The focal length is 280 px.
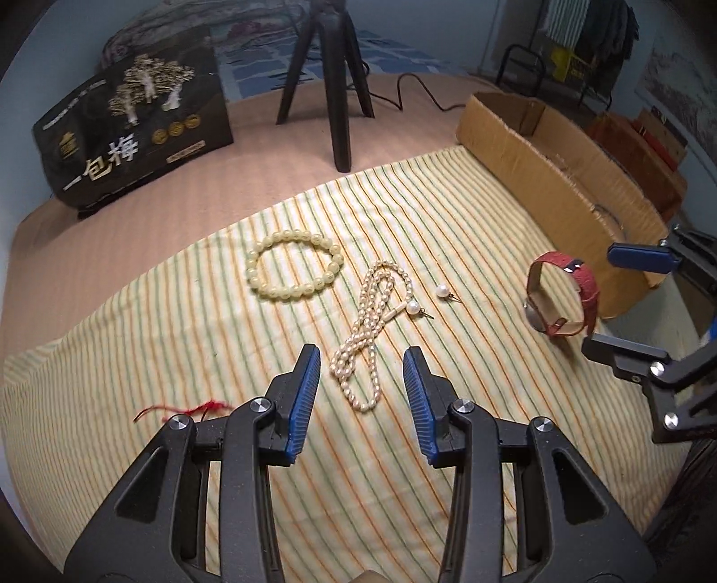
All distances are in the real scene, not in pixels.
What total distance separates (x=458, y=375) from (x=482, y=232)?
116 mm

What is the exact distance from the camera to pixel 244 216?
0.656 feet

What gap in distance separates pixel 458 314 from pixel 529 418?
0.276 ft

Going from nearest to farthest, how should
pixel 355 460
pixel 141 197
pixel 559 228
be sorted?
pixel 355 460 < pixel 559 228 < pixel 141 197

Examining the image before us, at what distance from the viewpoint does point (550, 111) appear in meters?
0.253

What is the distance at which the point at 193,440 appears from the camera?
0.197 ft

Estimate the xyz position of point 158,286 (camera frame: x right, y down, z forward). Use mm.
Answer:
(-145, 3, 162)

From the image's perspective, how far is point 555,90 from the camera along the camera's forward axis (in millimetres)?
1497

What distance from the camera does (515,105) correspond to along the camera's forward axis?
0.249m

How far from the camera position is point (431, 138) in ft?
0.898

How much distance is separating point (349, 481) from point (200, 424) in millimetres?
86

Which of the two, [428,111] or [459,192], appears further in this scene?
[428,111]

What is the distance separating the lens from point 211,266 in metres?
0.173

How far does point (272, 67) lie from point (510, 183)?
55.8 cm

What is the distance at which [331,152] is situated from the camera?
0.249 metres

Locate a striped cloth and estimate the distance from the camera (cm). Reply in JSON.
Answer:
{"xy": [179, 350], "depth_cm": 14.3}

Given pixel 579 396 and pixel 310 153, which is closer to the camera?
pixel 579 396

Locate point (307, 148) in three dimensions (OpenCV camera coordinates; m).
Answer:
(-0.052, -0.135, 0.252)

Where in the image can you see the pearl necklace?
[367,332]
